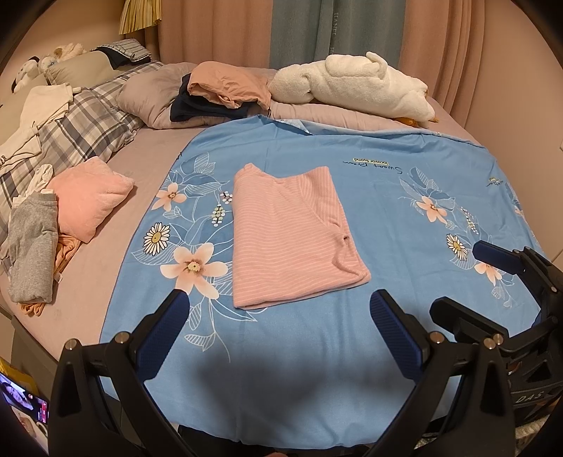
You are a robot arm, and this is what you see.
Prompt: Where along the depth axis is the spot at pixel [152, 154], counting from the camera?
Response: About 533 mm.

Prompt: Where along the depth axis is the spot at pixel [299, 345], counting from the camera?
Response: About 239 mm.

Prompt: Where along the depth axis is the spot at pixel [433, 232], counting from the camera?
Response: About 376 mm.

